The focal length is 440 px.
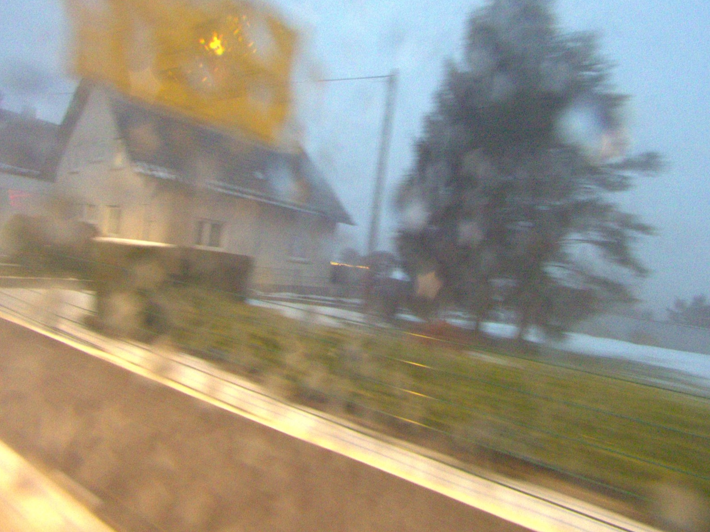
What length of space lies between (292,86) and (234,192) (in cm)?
1884

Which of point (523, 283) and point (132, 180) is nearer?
point (523, 283)

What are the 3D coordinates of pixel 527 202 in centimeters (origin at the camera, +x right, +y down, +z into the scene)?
(587, -207, 1490)

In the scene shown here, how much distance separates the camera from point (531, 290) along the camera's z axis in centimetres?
1304

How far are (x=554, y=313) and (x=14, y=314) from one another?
14013 millimetres

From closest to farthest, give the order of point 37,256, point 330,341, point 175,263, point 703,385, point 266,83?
point 266,83 < point 330,341 < point 175,263 < point 703,385 < point 37,256

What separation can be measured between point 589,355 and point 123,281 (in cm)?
1650

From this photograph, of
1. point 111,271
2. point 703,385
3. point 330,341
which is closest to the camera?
point 330,341

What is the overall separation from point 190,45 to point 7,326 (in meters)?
7.28

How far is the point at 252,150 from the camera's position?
5.89 meters

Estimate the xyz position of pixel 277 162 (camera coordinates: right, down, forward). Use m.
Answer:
(-1.08, -1.39, 6.21)

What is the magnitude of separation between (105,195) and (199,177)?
4161mm

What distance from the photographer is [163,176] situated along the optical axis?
1674 cm

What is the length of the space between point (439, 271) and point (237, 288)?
20.9ft

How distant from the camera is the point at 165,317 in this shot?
4910 millimetres

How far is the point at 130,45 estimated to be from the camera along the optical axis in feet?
3.49

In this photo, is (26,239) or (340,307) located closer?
(26,239)

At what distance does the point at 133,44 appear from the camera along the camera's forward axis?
1119 millimetres

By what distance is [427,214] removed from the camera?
14989 millimetres

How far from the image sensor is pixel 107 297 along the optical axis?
6.90 meters

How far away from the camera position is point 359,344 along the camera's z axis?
178 inches

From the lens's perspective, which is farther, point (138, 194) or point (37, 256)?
point (138, 194)

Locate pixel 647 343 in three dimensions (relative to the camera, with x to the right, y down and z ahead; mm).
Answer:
(20946, 5351, 30976)
